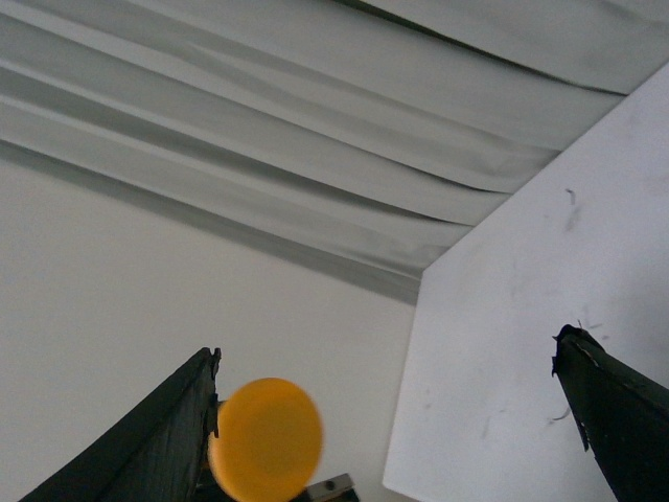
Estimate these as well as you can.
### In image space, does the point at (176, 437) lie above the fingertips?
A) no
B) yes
A) no

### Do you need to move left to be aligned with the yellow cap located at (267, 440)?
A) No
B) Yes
B) Yes

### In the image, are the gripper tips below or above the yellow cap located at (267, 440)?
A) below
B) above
B) above

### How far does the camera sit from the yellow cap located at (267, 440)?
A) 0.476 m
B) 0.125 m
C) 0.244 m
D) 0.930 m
B) 0.125 m

